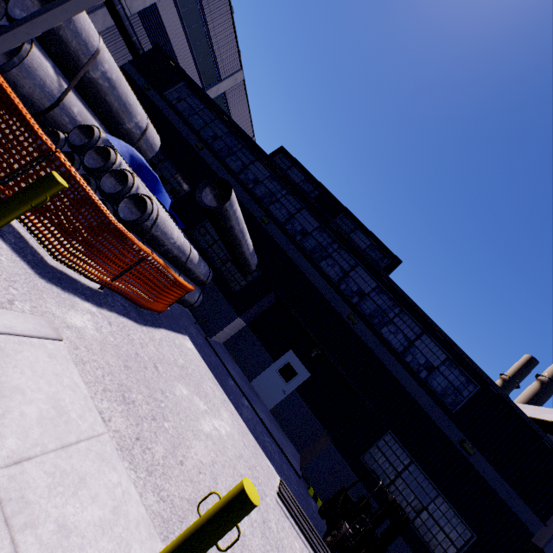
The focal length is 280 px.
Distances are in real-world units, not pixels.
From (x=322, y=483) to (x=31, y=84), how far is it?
1561cm

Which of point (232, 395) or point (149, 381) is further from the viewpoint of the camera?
point (232, 395)

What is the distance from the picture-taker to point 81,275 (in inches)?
204

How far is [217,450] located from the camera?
216 inches

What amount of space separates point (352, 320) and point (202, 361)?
6.21 m

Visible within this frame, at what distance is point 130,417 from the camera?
3816mm

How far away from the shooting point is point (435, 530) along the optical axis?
30.9ft

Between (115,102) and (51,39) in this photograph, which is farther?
(115,102)

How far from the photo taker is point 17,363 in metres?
2.63

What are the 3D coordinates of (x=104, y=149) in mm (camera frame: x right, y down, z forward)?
(-5035, -3742, 8117)

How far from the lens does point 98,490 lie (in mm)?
2490

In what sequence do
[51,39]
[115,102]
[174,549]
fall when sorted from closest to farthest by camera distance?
[174,549] → [51,39] → [115,102]

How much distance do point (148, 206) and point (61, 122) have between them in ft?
16.4

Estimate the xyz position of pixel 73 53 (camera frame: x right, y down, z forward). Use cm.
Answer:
(-636, -699, 865)

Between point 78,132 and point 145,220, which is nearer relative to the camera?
point 145,220

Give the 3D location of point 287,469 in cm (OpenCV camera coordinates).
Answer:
(35, 630, 902)

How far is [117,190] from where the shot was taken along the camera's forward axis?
830 cm

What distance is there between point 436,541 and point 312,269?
34.5 ft

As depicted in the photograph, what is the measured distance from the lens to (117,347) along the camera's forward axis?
15.6 feet

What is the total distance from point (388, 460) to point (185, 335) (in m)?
8.64

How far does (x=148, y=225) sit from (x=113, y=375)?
4.46m

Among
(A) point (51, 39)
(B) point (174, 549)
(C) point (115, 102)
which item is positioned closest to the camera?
(B) point (174, 549)

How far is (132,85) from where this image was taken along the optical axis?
17.1 m
